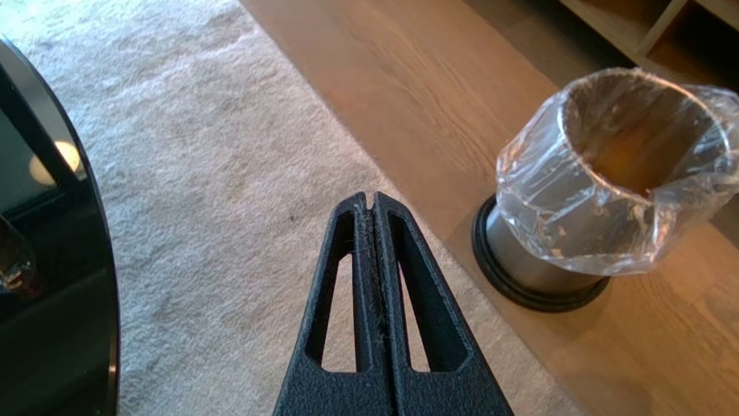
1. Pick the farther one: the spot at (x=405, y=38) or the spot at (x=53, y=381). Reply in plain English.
Of the two, the spot at (x=405, y=38) and the spot at (x=53, y=381), the farther is the spot at (x=405, y=38).
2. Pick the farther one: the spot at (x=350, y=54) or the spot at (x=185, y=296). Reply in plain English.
Of the two, the spot at (x=350, y=54) and the spot at (x=185, y=296), the farther is the spot at (x=350, y=54).
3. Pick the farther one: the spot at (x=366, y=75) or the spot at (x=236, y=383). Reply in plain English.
Of the two, the spot at (x=366, y=75) and the spot at (x=236, y=383), the farther is the spot at (x=366, y=75).
